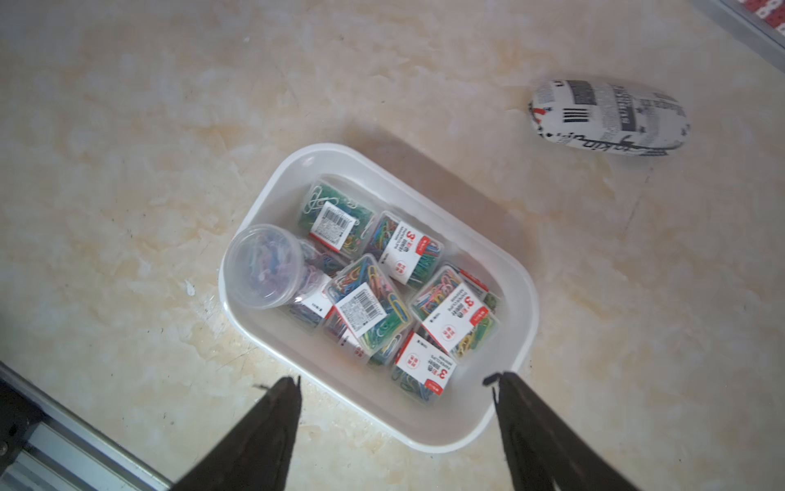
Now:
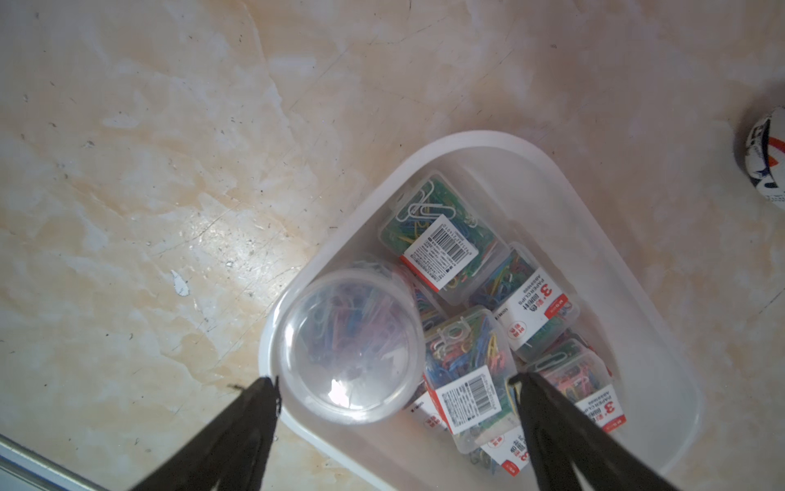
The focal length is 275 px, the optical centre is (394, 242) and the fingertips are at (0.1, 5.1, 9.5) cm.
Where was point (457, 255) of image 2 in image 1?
[343, 224]
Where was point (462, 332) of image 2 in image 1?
[352, 269]
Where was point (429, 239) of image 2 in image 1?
[323, 217]
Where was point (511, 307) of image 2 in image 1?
[390, 252]
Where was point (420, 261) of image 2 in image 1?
[321, 233]
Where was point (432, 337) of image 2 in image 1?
[335, 278]
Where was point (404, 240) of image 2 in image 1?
[310, 223]
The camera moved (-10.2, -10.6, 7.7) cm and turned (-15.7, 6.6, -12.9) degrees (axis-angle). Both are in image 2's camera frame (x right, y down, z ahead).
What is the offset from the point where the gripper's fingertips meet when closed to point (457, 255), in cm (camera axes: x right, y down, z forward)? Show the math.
Same point in image 1: (343, 224)
Lens distortion: small
Without the rotation = (343, 224) rotated by (15.7, -6.6, 12.9) degrees = (320, 128)
Disparity in x = 320 − 457 = -137 px
Pixels from centre = 320 − 394 = -74 px
Depth = (focal length × move right − pixels from centre × move ahead) ÷ disparity = (275 × (-10.2) − (-74) × 7.7) ÷ (-137) = (-2805 − (-569.8)) ÷ (-137) = -2235.2 ÷ (-137) = 16.3 cm
Right of the camera = (x − centre x) × depth ÷ focal length = (457 − 394) × 16.3 ÷ 275 = 3.7 cm
Down from the camera = (y − centre y) × depth ÷ focal length = (255 − 242) × 16.3 ÷ 275 = 0.8 cm
Offset = (right, down, depth) − fingertips = (3.7, 0.8, 16.3) − (0.1, 5.1, 9.5) = (3.6, -4.3, 6.8) cm
If I closed now, would that point be between the fingertips? no
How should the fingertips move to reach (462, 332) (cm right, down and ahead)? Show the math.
Same point in image 1: (352, 269)
Lens distortion: small
Without the rotation = (352, 269) rotated by (15.7, -6.6, 12.9) degrees = (321, 179)
Disparity in y = 179 − 332 = -153 px
Pixels from centre = 179 − 242 = -63 px
Depth = (focal length × move down − pixels from centre × move ahead) ÷ disparity = (275 × (-10.6) − (-63) × 7.7) ÷ (-153) = (-2915 − (-485.1)) ÷ (-153) = -2429.9 ÷ (-153) = 15.9 cm
Right of the camera ≈ 3.9 cm
Down from the camera ≈ 4.8 cm
Offset = (right, down, depth) − fingertips = (3.9, 4.8, 15.9) − (0.1, 5.1, 9.5) = (3.8, -0.3, 6.4) cm
If I closed now, would that point be between the fingertips? no
